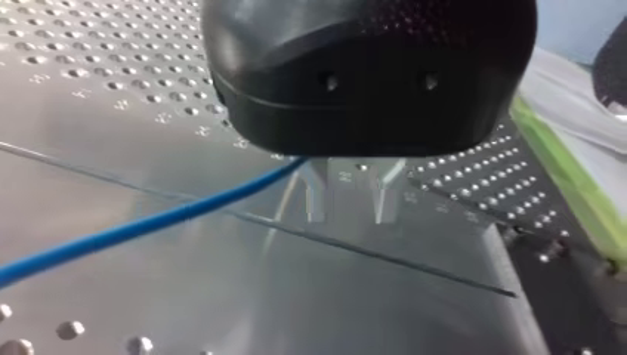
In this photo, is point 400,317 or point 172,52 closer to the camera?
point 400,317

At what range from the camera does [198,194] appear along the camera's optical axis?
0.636 ft

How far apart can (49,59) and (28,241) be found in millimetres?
126

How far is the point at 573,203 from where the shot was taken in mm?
328

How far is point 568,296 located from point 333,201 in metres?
0.128

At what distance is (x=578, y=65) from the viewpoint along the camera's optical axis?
84.9cm

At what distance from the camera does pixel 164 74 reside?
26.0 centimetres

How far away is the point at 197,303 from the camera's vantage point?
152 mm

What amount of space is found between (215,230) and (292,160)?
0.071 meters

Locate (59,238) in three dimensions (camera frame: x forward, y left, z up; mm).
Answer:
(152, 87, -16)

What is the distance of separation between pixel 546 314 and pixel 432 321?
6.3 centimetres

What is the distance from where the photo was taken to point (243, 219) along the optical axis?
19.2 cm

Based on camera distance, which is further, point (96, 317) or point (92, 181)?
point (92, 181)

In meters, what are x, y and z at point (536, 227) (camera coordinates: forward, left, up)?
(0.280, -0.135, -0.022)

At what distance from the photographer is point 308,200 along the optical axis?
0.214 meters

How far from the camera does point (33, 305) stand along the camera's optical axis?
5.19 inches

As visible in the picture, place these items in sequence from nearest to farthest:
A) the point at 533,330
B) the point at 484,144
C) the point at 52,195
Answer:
the point at 52,195
the point at 533,330
the point at 484,144

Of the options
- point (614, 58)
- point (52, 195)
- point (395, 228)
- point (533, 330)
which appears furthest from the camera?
point (614, 58)

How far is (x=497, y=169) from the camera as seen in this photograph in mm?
326

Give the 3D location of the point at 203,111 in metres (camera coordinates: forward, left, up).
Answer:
(0.246, 0.063, 0.044)

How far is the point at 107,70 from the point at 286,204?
0.415 feet

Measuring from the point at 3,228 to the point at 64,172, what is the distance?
0.035 m

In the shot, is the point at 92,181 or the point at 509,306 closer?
the point at 92,181
